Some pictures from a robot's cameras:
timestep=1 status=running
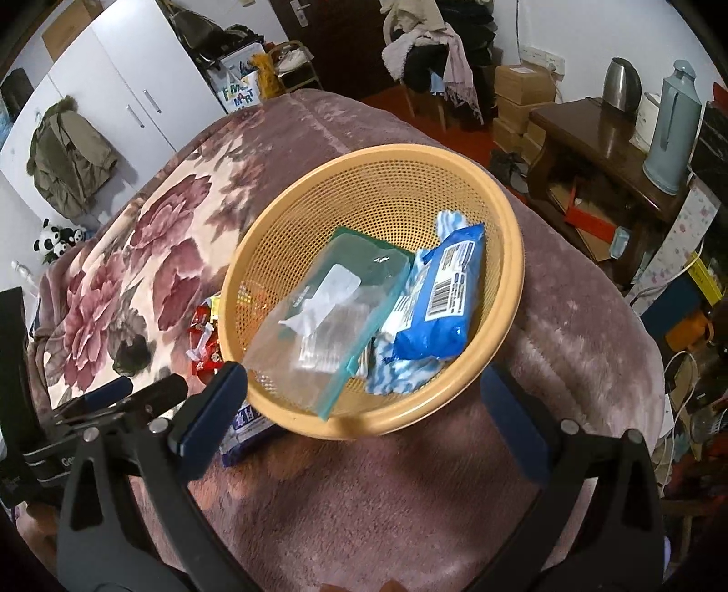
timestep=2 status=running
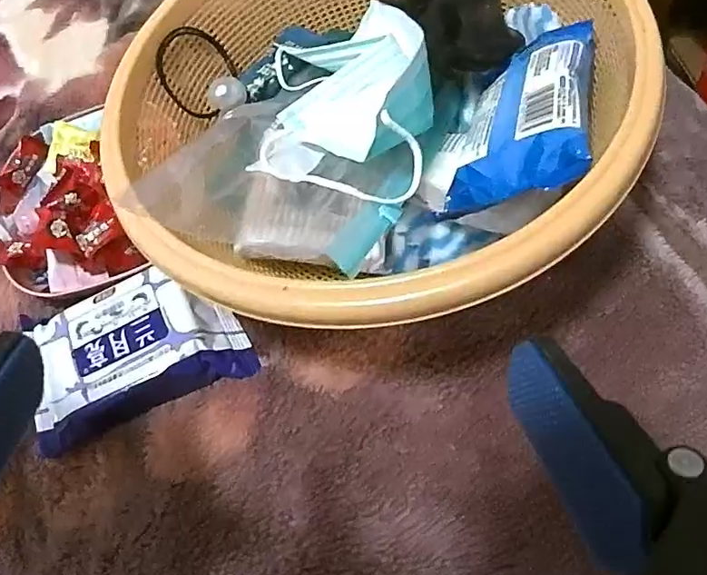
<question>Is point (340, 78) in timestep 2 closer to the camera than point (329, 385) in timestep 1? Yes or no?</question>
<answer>no</answer>
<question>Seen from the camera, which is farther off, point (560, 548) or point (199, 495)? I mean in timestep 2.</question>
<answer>point (199, 495)</answer>
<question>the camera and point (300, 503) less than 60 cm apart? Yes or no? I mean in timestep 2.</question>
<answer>yes</answer>
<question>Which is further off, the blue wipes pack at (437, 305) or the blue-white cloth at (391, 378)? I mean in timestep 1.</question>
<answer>the blue-white cloth</answer>
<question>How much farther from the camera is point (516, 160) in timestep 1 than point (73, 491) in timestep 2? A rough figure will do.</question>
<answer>78 cm</answer>
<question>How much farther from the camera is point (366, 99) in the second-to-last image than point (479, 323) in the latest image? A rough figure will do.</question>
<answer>164 cm</answer>
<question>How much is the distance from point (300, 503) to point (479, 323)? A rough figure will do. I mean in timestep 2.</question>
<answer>11 cm</answer>
